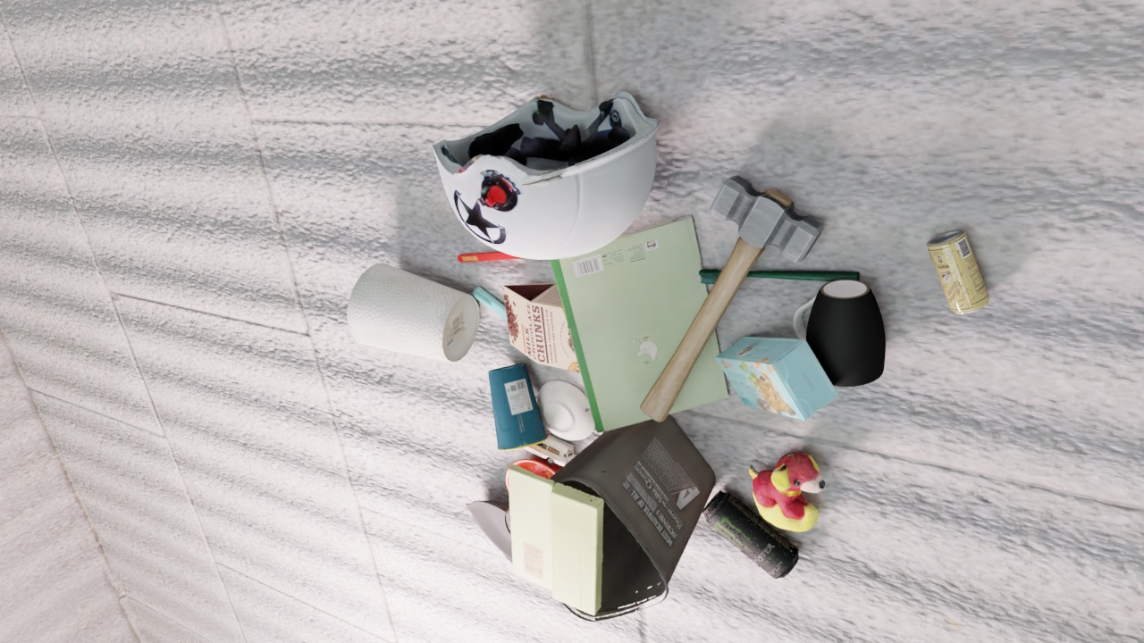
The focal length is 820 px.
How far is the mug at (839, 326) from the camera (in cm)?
92.2
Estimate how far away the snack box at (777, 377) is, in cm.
95.0
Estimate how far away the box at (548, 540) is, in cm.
103.6
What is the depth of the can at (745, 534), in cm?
113.2
